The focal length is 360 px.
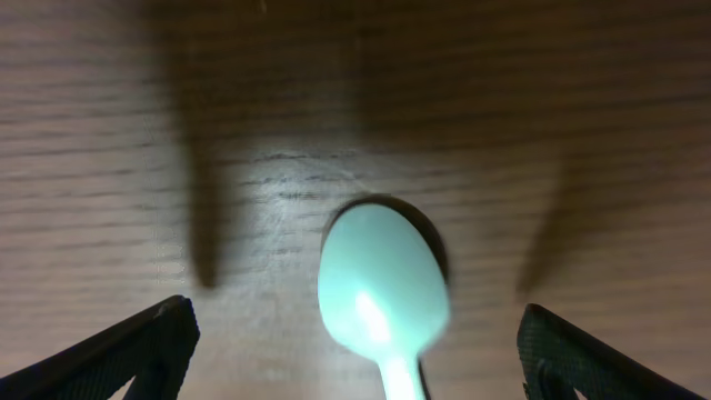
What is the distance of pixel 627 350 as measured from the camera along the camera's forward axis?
0.113 meters

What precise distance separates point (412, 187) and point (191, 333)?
0.228ft

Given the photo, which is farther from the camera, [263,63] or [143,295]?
[143,295]

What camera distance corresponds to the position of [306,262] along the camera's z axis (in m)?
0.096

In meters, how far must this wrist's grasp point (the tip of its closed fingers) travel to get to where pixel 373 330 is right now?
0.007

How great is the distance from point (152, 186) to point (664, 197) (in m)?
0.120

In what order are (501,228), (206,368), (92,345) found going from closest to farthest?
1. (92,345)
2. (501,228)
3. (206,368)

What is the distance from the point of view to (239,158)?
8.0 cm

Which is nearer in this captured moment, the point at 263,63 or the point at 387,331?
the point at 263,63

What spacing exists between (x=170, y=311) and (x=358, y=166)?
5.6 cm

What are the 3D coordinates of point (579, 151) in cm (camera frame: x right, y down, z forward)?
(5.0, -1.0, 7.8)

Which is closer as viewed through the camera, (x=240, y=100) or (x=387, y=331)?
(x=240, y=100)

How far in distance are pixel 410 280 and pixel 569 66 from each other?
2.26 inches

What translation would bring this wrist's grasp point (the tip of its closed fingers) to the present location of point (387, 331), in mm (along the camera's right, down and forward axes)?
(10, 1, 3)

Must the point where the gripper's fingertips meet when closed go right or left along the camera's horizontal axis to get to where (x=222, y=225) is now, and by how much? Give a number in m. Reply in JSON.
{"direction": "left", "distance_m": 0.032}

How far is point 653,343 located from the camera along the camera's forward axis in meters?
0.111

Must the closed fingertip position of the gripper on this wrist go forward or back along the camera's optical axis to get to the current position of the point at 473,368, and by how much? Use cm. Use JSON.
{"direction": "forward", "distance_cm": 2.4}

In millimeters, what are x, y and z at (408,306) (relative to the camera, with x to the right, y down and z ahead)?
(14, 28, 93)

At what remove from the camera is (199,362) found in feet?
0.394

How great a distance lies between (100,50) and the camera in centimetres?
6.8

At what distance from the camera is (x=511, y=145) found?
0.255ft

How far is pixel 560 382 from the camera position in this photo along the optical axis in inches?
3.18

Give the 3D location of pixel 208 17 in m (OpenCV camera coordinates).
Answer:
(-0.026, -0.033, 0.066)

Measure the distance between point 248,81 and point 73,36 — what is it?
3.3 cm

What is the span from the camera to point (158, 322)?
0.079 meters

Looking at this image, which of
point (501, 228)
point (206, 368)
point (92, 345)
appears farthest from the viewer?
point (206, 368)

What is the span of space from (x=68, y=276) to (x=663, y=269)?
163 millimetres
